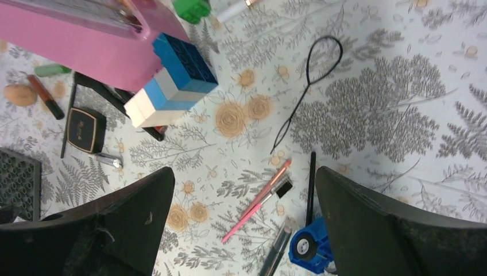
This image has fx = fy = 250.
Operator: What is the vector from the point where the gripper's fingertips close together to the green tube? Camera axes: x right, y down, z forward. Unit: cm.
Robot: -33.0, -13.6, 26.1
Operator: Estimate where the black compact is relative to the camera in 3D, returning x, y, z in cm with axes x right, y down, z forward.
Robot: -25.0, -2.9, 38.8
